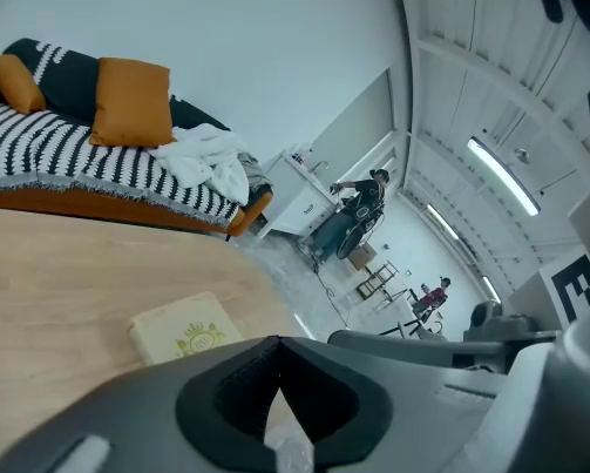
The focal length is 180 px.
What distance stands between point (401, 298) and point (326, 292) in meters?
2.681

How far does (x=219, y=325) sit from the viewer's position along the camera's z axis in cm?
26.8

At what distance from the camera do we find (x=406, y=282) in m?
3.972

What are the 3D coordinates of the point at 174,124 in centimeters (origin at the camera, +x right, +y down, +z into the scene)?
(-67.2, -65.5, 80.4)

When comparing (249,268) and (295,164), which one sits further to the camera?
(295,164)

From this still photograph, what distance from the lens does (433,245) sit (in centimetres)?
381.6

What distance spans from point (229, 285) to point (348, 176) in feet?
10.462

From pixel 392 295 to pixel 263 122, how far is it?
449.2cm

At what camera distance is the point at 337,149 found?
2336mm

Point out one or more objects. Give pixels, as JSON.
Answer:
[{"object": "orange cushion", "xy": [133, 100]}]

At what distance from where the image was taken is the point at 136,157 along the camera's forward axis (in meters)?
0.557

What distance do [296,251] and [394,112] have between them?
2.696m

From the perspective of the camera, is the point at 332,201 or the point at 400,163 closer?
the point at 332,201

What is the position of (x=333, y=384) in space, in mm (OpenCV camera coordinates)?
(18, 62, 61)

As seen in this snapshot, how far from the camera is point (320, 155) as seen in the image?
2.221 metres

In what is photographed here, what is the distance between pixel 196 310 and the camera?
25.6cm

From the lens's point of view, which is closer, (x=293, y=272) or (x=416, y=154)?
(x=293, y=272)

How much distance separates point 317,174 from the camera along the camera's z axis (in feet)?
6.955
